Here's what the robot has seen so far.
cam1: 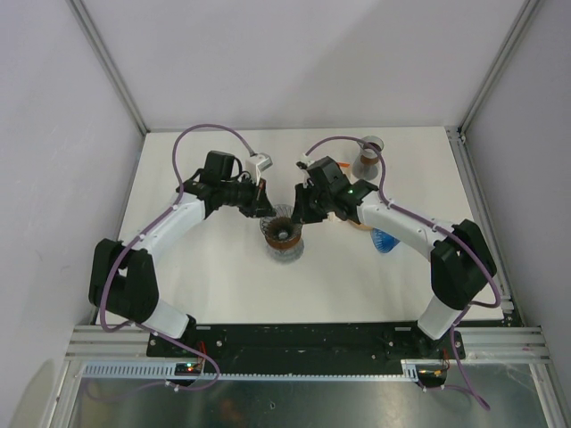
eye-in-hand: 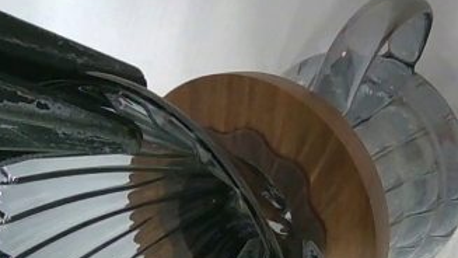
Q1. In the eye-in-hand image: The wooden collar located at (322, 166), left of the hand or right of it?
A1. Right

